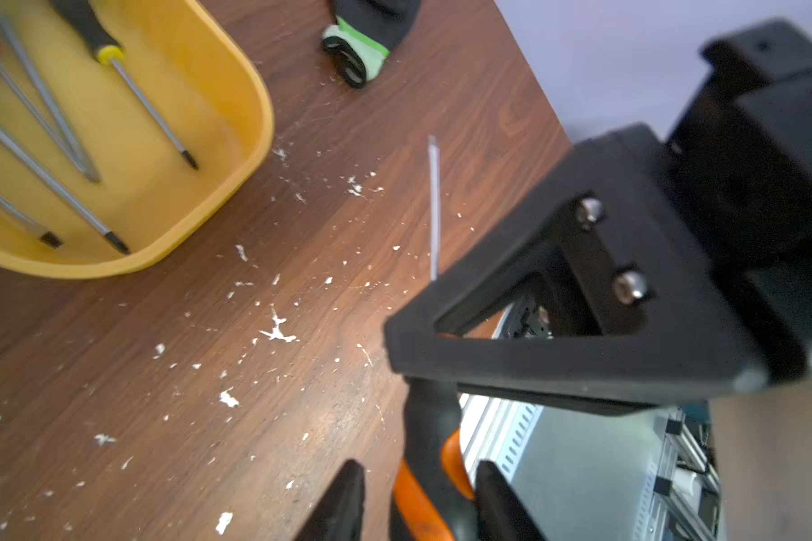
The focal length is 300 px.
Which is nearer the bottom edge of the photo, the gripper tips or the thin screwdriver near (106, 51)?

The gripper tips.

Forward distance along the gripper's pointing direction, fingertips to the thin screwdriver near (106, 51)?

180 mm.

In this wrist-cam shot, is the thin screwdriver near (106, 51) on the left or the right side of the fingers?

Left.

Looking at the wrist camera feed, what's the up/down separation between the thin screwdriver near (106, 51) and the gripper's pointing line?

Up by 130 mm.

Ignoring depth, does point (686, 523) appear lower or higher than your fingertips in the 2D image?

Lower.

